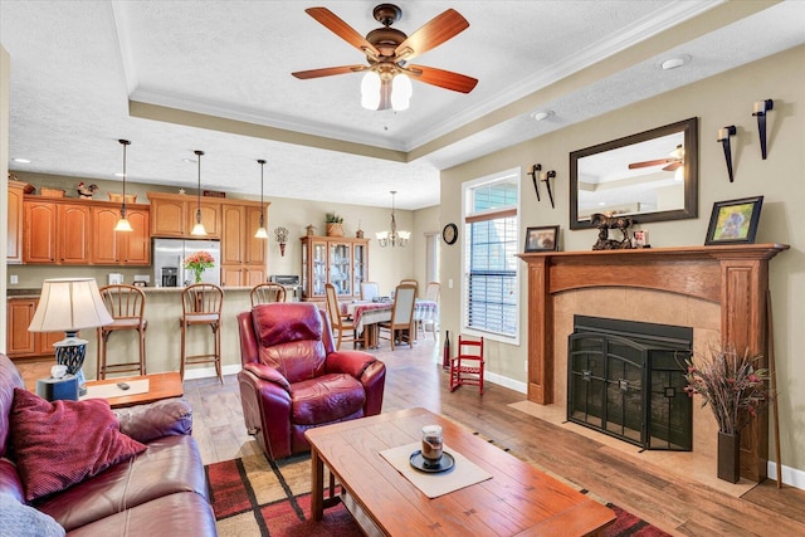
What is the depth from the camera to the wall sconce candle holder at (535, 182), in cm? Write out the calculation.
Edges: (539, 163), (537, 200)
True span parallel to the image plane ≈ 36.5 cm
Apparent span = √((539 - 537)² + (200 - 163)²) = 37 px
Focal length ≈ 410 px
Depth = focal length · true span / apparent span = 410 · 36.5 / 37 = 404.5 cm
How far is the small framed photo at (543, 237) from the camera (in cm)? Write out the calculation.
Edges: (524, 239), (558, 239)
True span parallel to the image plane ≈ 33.0 cm
Apparent span = 558 - 524 = 34 px
Depth = focal length · true span / apparent span = 410 · 33.0 / 34 = 397.9 cm
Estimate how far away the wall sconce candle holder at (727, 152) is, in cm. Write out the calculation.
Edges: (732, 125), (729, 182)
True span parallel to the image plane ≈ 37.2 cm
Apparent span = √((732 - 729)² + (182 - 125)²) = 57 px
Depth = focal length · true span / apparent span = 410 · 37.2 / 57 = 267.6 cm
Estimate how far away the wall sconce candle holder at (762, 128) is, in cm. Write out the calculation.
Edges: (769, 98), (761, 158)
True span parallel to the image plane ≈ 37.2 cm
Apparent span = √((769 - 761)² + (158 - 98)²) = 61 px
Depth = focal length · true span / apparent span = 410 · 37.2 / 61 = 250.0 cm
